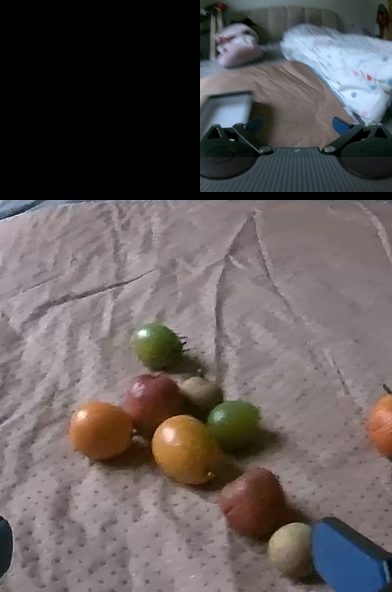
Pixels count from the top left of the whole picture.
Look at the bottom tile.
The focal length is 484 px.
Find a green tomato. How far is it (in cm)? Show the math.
Pixel: (155, 344)
Opposite edges: (139, 329), (178, 368)
Size in pixels = sqrt((178 - 139)^2 + (368 - 329)^2) = 55 px
Actual size: about 3.8 cm
Distance = focal length * actual size / size in pixels = 484 * 3.8 / 55 = 33.4 cm
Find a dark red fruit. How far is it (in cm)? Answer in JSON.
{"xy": [253, 502], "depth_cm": 21.3}
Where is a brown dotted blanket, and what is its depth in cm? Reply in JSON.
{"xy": [36, 315], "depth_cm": 38.3}
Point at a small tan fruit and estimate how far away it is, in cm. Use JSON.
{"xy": [291, 551], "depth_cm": 19.8}
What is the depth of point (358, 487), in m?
0.242
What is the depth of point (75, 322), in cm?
37.6
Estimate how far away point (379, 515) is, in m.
0.226
